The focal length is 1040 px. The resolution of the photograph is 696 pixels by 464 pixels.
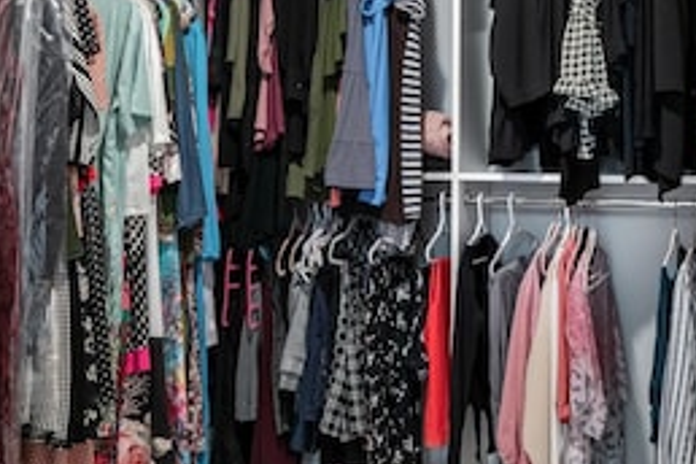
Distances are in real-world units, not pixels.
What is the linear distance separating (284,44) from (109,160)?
0.86 m

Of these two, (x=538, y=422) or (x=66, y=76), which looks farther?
(x=538, y=422)

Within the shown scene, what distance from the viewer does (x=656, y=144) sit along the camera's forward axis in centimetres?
297

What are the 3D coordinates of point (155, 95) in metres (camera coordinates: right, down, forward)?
(-0.51, -0.36, 2.67)

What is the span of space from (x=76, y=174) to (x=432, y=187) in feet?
4.42

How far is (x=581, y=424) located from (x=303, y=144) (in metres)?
1.13

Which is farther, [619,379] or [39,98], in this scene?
[619,379]

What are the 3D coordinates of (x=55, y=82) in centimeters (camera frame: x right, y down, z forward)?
(-69, -35, 235)

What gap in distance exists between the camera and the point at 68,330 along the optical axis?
95.6 inches

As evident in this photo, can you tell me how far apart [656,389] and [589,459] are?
27 centimetres

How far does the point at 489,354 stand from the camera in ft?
10.4

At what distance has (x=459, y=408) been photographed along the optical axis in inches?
126

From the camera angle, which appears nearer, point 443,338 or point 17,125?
point 17,125

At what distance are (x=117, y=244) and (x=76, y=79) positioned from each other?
0.43 m

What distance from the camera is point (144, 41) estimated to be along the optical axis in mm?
2654

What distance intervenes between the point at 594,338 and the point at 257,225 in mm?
1057

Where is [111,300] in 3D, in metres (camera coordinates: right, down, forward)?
(-0.59, 0.17, 2.55)

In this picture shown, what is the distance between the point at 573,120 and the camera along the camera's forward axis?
3.06m

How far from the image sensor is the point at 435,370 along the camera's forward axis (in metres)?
3.23

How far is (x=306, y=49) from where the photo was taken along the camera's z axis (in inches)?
126

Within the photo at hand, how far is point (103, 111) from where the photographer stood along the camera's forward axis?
8.25 feet
